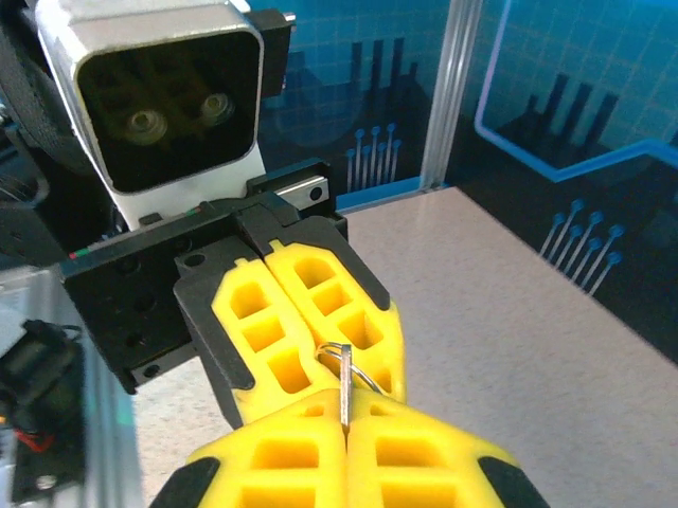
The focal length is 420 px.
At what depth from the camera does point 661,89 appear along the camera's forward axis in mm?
523

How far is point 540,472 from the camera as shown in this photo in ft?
1.55

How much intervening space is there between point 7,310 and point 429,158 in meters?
0.80

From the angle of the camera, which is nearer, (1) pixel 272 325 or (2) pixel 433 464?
(2) pixel 433 464

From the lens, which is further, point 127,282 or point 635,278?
point 635,278

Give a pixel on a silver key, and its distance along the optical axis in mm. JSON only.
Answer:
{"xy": [344, 395], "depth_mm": 80}

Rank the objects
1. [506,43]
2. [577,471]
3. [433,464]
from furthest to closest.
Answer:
[506,43] > [577,471] > [433,464]

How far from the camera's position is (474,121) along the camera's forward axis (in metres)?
0.83

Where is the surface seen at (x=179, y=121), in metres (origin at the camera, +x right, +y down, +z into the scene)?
(-0.040, -0.034, 0.102)

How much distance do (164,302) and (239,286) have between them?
3.6 cm

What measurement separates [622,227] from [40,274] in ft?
3.04

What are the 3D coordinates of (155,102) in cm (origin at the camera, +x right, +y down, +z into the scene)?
(-4.2, -3.6, 9.4)

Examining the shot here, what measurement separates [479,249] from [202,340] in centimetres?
72.8

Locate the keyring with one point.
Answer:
(362,374)

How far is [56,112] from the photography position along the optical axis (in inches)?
6.37

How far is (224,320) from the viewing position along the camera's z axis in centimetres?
11.0

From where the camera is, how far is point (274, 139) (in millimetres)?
758

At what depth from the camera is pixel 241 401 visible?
100 millimetres

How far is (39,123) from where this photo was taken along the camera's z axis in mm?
168
